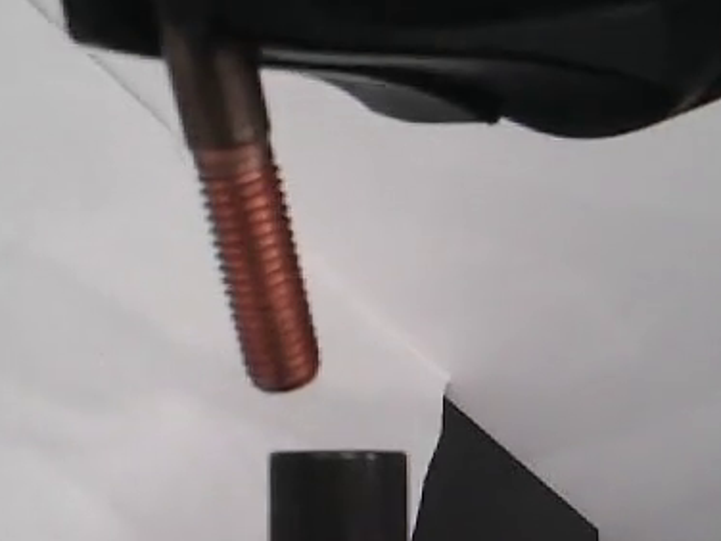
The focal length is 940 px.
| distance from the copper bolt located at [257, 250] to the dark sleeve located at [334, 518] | 0.034 m |
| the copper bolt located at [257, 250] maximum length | 0.044 m |
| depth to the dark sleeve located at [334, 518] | 0.113 m |
